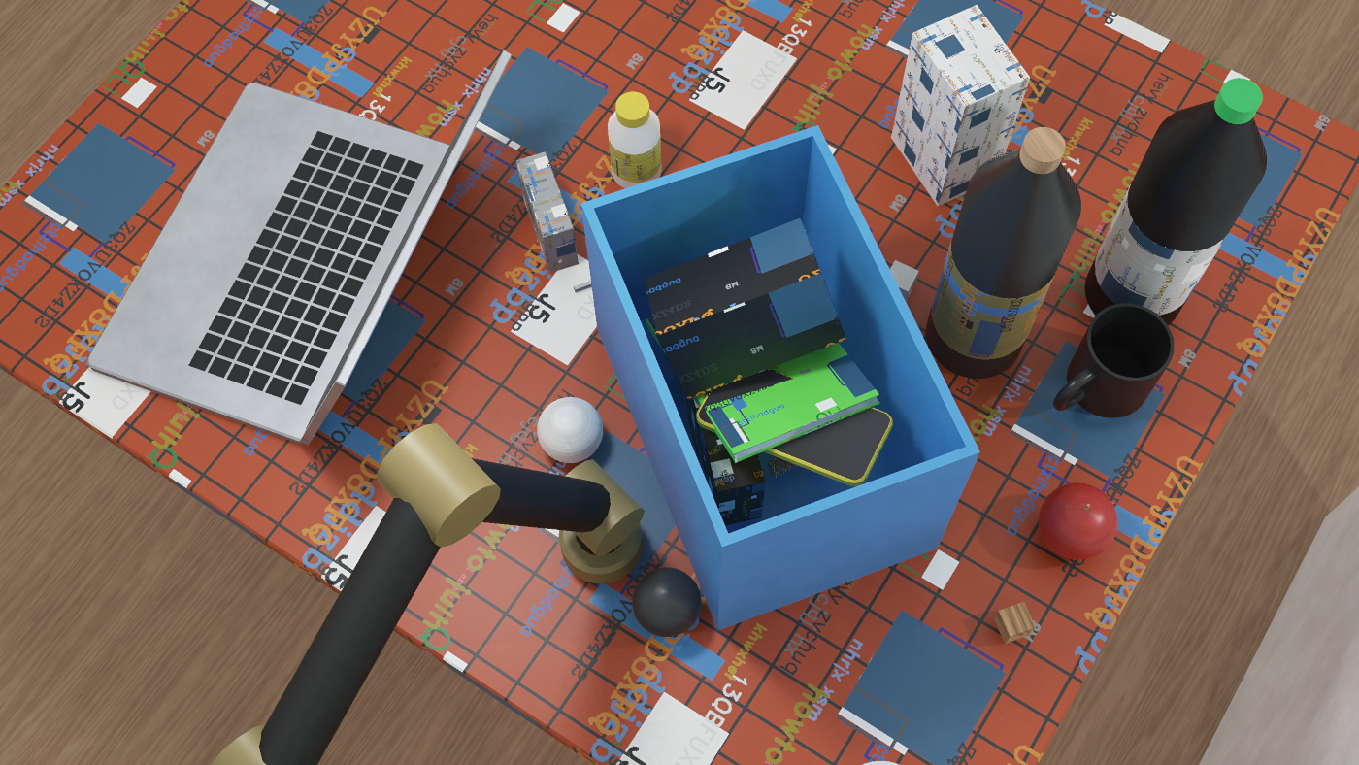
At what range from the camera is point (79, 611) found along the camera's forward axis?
2082 millimetres

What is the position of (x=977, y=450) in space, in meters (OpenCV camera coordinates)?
(0.215, 0.049, 1.130)

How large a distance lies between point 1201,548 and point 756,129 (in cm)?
98.4

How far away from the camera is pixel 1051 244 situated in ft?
3.882

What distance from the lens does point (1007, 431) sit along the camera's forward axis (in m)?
1.374

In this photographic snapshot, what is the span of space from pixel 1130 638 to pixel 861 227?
1062 millimetres

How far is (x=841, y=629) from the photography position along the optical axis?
1.302 meters

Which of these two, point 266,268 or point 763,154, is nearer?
point 763,154

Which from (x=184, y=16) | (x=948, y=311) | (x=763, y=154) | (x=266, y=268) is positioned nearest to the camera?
(x=763, y=154)

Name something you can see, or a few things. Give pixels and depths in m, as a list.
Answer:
- box (547,212): 1.391 m
- laptop (280,260): 1.436 m

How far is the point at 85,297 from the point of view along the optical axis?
1.437 meters

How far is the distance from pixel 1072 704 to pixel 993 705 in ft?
2.624

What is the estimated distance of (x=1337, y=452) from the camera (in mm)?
2159

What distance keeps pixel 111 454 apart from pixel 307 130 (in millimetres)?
874

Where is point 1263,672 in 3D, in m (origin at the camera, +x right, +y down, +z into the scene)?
(0.718, 0.356, 1.925)

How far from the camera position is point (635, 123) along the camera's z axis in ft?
4.567

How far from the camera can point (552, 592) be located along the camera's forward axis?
1317 mm
